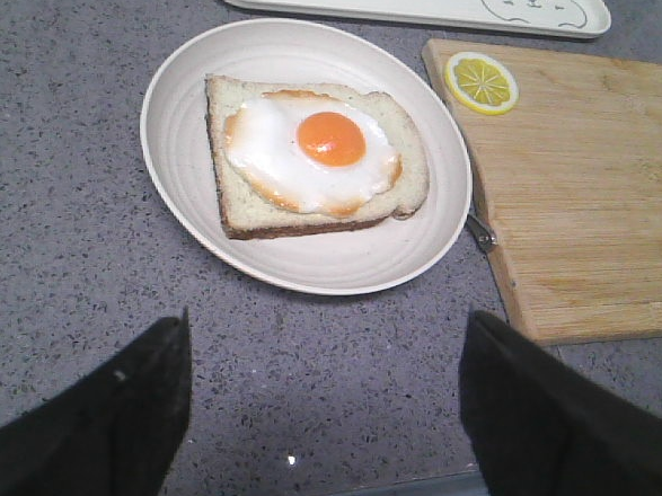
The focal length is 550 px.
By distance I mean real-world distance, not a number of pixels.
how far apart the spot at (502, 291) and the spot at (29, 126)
11.2 inches
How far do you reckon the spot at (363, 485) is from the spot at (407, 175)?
6.8 inches
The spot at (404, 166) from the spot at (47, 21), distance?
9.4 inches
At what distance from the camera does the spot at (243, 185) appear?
11.8 inches
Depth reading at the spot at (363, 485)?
10.3 inches
